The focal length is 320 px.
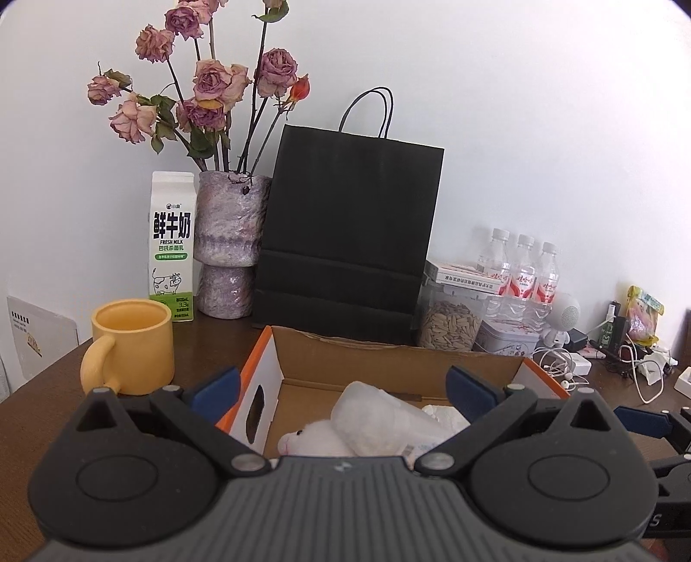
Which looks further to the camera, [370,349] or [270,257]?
[270,257]

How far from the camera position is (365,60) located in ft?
1.648

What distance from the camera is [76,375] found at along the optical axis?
0.880 ft

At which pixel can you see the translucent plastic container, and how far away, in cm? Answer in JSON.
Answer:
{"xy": [380, 417], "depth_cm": 21.2}

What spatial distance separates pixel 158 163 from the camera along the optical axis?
1.806ft

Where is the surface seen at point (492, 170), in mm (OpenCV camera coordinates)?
(289, -230, 551)

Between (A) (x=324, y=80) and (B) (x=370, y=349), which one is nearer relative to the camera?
(B) (x=370, y=349)

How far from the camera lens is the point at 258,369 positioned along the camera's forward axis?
277 mm

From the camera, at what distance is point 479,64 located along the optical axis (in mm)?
495

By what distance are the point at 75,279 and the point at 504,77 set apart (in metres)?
1.101

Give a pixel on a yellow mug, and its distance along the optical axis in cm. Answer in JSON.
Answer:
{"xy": [132, 346], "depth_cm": 26.1}

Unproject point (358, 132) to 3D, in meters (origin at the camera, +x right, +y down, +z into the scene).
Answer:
(0.026, -0.281, 0.532)

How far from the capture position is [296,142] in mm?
454

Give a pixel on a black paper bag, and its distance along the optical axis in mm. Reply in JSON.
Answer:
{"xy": [350, 234], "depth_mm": 480}

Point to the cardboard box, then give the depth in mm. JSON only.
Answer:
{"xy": [380, 350], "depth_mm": 355}

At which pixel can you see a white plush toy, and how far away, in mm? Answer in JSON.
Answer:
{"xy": [311, 441], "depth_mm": 213}

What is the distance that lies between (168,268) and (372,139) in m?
0.367

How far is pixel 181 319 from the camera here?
470 millimetres

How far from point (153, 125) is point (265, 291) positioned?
1.051ft

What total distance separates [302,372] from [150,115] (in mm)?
404

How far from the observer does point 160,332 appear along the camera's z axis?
0.287 meters

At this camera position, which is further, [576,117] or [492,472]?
[576,117]
